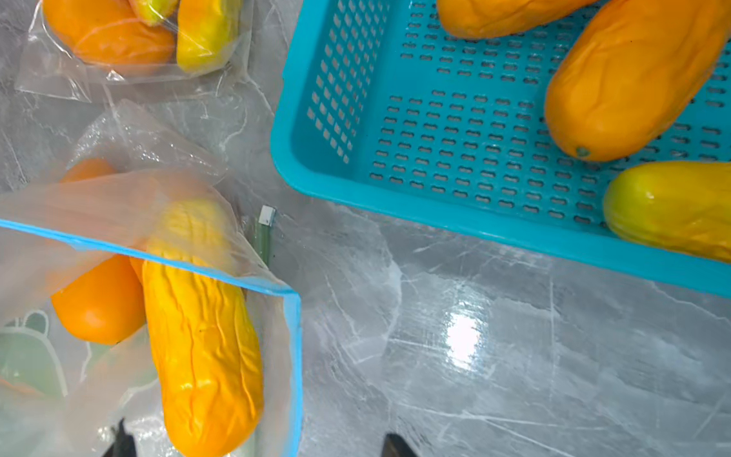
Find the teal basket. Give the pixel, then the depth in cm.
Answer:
(330, 52), 28.1 cm

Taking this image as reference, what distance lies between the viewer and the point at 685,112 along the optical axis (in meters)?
0.34

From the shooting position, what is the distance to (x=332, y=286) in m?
0.34

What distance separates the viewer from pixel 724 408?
31.1 centimetres

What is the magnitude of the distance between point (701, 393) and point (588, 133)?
155mm

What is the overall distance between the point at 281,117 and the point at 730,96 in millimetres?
293

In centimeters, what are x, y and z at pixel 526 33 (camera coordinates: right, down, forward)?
(11.5, -13.8, 36.3)

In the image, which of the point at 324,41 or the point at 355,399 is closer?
the point at 324,41

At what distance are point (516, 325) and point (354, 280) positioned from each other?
10.9cm

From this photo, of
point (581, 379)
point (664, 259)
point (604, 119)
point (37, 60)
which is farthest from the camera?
point (37, 60)

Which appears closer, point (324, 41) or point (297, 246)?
point (324, 41)

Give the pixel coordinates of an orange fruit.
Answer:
(99,301)

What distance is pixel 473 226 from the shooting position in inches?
9.17

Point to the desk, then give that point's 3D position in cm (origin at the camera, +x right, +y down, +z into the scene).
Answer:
[525, 403], at (9.5, 10.3, 31.4)

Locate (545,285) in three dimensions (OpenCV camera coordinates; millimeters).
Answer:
(113, 34, 329)

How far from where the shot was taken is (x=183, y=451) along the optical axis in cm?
18.6

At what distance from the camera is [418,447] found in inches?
12.22

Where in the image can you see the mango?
[201,342]

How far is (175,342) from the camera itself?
0.19m

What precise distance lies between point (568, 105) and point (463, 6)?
0.09m

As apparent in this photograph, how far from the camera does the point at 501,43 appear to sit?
0.36 meters
